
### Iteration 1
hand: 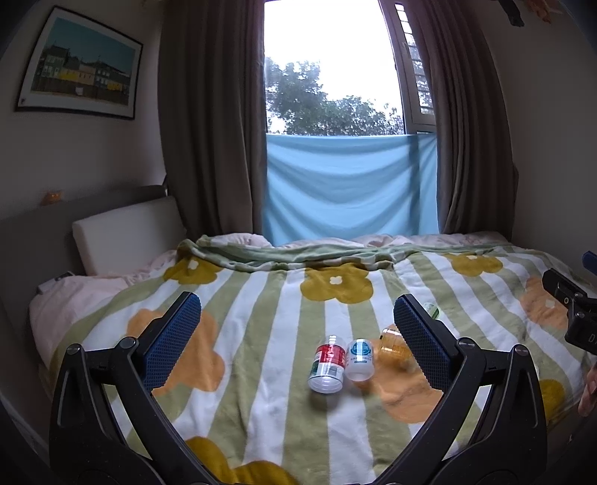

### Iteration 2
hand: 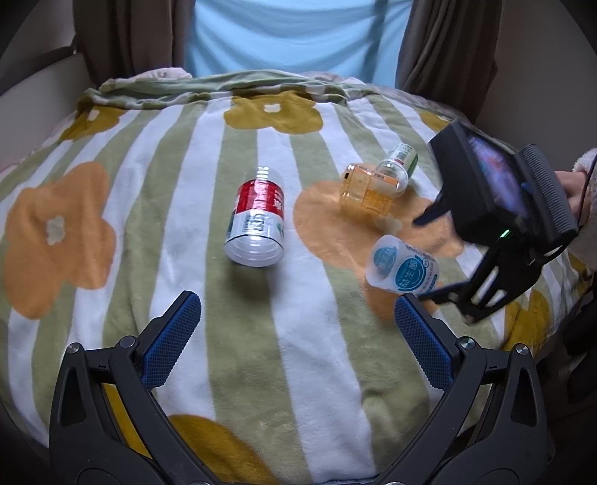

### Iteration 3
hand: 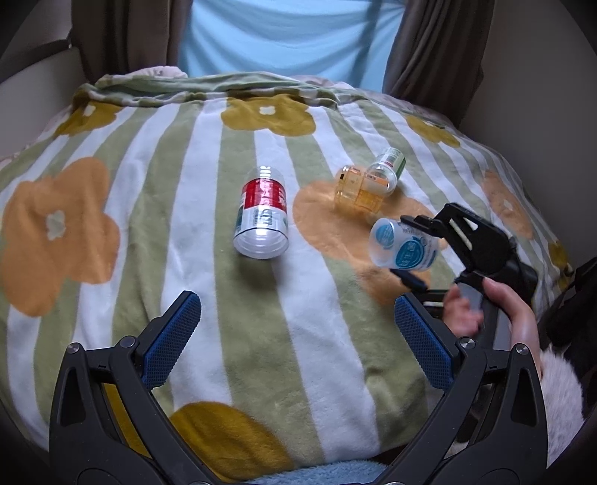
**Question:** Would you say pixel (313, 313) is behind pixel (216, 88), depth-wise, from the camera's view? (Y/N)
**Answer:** N

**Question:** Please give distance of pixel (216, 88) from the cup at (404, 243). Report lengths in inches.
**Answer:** approximately 26.2 inches

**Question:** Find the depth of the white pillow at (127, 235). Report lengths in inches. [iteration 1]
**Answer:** approximately 30.4 inches

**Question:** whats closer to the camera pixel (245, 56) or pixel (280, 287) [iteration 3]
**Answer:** pixel (280, 287)

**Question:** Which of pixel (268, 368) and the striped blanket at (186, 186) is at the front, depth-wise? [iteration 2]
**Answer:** pixel (268, 368)

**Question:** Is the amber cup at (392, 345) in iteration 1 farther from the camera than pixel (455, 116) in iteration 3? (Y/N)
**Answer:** N

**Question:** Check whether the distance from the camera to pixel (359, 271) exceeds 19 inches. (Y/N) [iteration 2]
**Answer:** N

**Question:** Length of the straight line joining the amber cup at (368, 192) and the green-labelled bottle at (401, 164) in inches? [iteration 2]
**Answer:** approximately 3.7 inches

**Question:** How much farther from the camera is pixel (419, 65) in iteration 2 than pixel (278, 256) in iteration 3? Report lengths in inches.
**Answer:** 19.9 inches

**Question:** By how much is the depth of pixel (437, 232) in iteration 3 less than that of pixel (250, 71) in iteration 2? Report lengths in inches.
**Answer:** 14.9 inches

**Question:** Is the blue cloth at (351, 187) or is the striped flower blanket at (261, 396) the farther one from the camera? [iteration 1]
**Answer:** the blue cloth

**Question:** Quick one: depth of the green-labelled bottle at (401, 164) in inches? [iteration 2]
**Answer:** approximately 13.5 inches

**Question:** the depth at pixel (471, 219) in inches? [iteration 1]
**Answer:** approximately 43.4 inches

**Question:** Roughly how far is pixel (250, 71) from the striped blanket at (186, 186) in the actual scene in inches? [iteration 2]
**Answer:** approximately 19.7 inches

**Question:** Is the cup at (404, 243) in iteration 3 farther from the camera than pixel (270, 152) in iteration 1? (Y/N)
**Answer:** N

